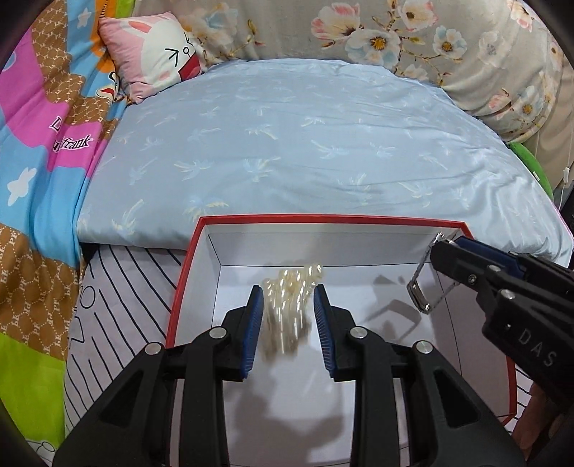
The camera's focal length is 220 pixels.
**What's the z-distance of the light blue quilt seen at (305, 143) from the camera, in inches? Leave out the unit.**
10.6

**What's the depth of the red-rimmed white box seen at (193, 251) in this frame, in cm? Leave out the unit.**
13.8

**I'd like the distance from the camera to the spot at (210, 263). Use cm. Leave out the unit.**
16.8

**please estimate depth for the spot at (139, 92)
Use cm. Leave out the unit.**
42.1

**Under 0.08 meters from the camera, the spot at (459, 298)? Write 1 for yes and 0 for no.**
0

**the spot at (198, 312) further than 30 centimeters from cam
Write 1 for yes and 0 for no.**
0

